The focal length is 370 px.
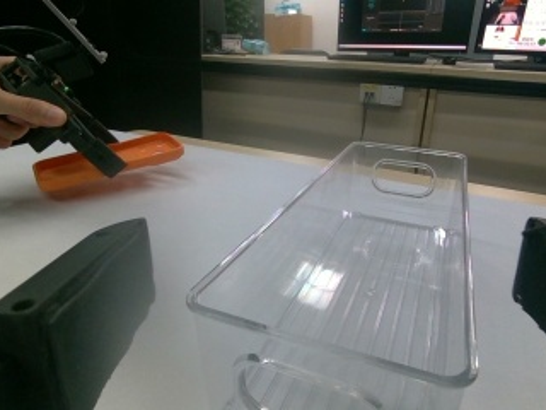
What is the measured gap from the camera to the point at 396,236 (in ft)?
1.062

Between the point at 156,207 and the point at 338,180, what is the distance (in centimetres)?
19.5

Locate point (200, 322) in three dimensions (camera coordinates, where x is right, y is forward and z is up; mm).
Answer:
(-26, 137, -42)

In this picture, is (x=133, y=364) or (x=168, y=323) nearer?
(x=133, y=364)

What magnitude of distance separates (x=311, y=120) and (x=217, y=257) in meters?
1.420

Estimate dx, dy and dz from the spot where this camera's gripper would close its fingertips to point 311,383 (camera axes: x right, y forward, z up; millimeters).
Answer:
(-4, 15, -55)

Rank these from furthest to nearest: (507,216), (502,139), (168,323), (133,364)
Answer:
(502,139) > (507,216) > (168,323) > (133,364)

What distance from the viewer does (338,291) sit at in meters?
0.257

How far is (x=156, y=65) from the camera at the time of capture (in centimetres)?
149.6

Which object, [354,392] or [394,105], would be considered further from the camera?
[394,105]

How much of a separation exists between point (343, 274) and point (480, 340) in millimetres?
99

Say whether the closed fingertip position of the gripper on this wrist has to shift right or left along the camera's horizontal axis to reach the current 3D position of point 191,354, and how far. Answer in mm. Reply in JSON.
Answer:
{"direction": "left", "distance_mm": 62}

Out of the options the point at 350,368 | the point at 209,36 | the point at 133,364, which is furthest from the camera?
the point at 209,36

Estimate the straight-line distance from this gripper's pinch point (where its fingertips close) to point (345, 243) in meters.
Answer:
0.210

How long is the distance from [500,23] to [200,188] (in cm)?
161.9

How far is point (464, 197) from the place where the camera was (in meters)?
0.219

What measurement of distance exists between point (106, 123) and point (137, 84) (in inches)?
8.23

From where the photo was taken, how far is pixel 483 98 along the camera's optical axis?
1328 mm

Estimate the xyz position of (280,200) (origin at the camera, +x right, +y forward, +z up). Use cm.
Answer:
(0.9, 40.3, 0.5)

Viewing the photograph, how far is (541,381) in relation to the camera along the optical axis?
0.612ft

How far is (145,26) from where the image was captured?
1453 millimetres

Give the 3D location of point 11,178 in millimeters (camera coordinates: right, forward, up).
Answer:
(-316, 471, 32)

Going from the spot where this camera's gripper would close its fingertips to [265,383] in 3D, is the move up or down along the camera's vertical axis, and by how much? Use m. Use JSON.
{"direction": "down", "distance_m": 0.060}

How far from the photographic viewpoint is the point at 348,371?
116 millimetres

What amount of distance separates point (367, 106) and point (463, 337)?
1.500 metres

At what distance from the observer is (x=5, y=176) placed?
476mm

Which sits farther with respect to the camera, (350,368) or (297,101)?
(297,101)
